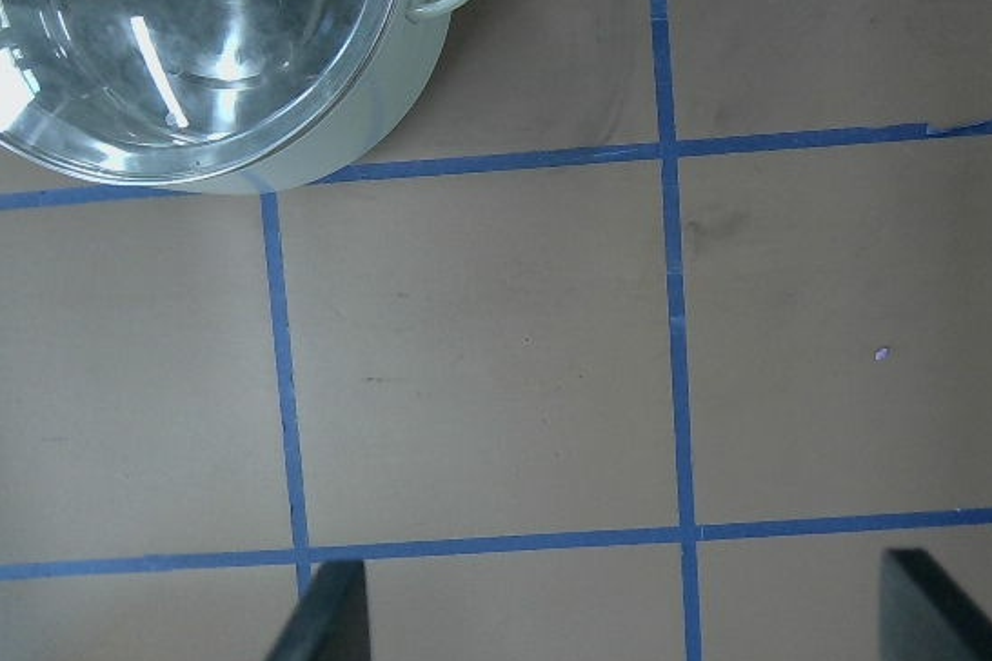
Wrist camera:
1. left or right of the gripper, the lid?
Left.
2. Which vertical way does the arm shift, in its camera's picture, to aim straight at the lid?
Up.
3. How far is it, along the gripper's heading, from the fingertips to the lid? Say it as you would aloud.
Eleven inches.
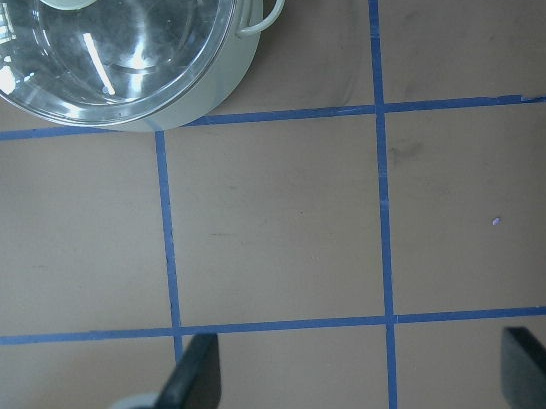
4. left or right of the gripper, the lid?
Left.
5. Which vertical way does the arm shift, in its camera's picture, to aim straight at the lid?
Up.
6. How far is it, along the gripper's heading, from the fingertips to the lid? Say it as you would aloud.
Eleven inches.
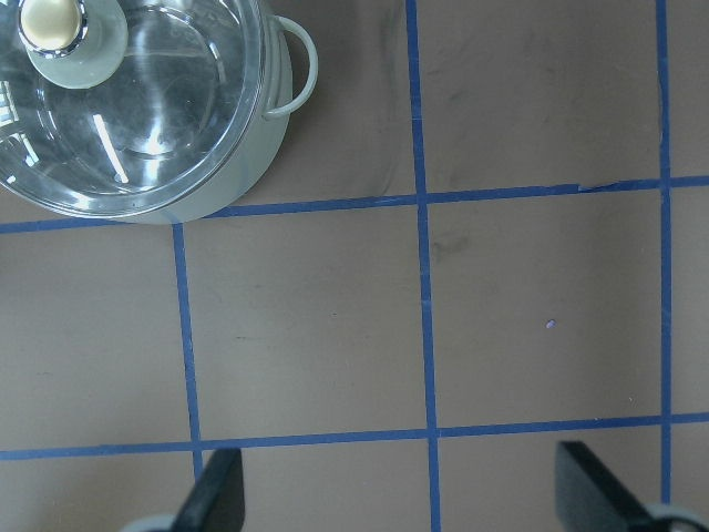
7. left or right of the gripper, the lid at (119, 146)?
Left.
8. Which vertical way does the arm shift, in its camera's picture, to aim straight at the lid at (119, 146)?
Up.
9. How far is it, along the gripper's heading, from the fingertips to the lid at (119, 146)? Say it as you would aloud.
Eleven inches.
